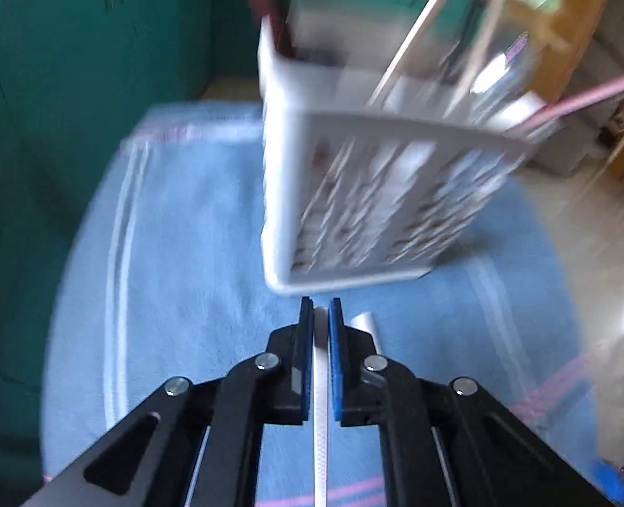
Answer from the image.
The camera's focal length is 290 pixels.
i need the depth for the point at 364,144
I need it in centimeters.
It's roughly 10 centimeters from the lens.
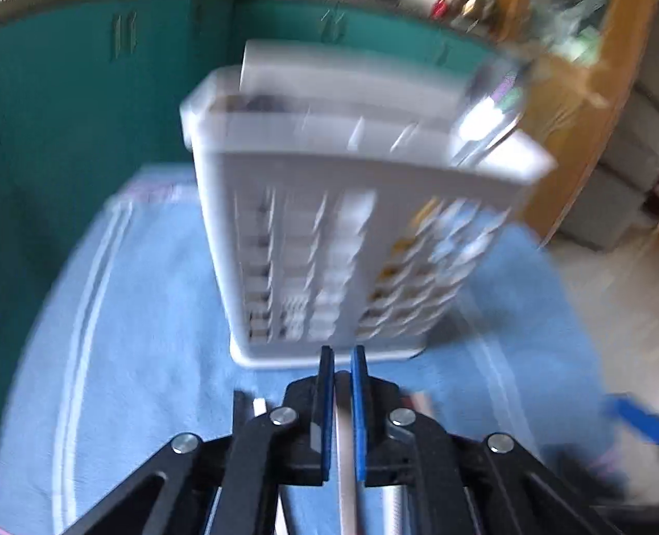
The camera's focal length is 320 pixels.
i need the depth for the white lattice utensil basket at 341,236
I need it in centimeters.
It's roughly 11 centimeters from the lens.
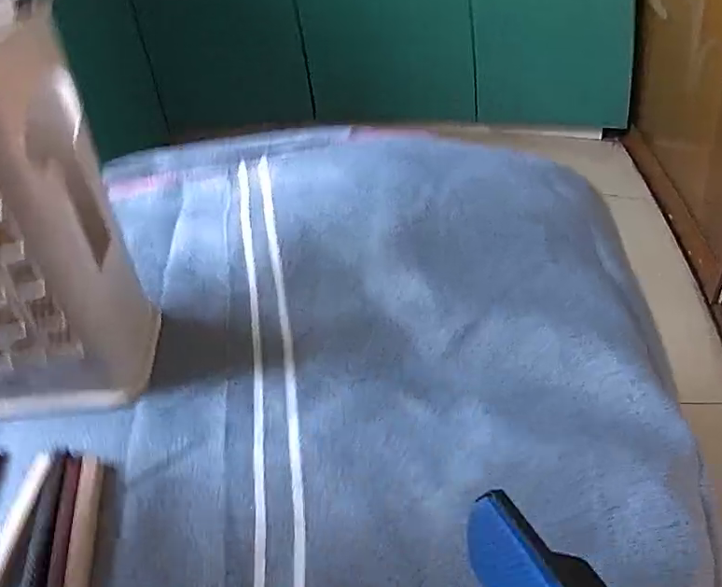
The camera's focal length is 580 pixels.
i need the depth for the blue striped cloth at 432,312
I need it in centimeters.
It's roughly 25 centimeters from the lens.
